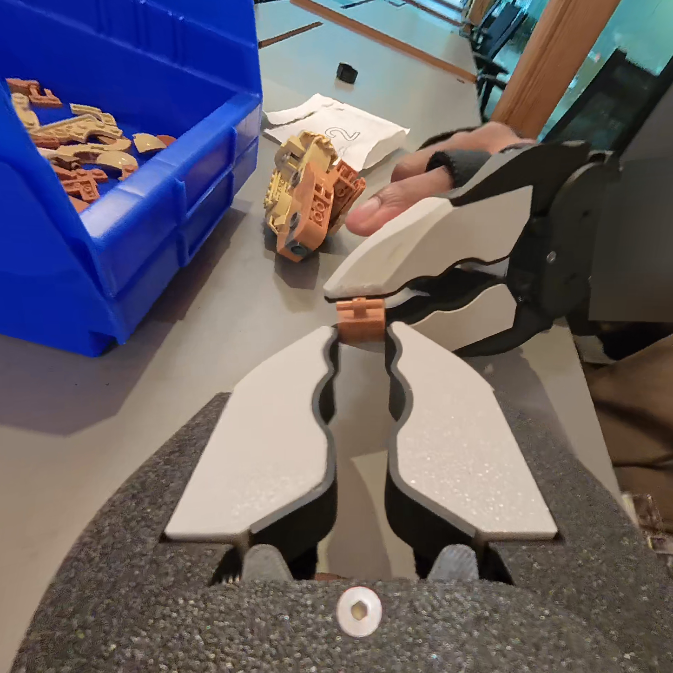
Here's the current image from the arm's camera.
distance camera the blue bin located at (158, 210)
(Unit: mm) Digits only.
170
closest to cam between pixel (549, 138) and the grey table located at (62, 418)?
grey table located at (62, 418)
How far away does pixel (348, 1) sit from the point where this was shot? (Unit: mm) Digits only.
1742
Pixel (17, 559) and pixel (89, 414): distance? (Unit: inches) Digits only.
2.3
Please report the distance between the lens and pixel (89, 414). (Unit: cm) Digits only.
17.3
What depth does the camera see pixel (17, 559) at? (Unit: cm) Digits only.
13.3
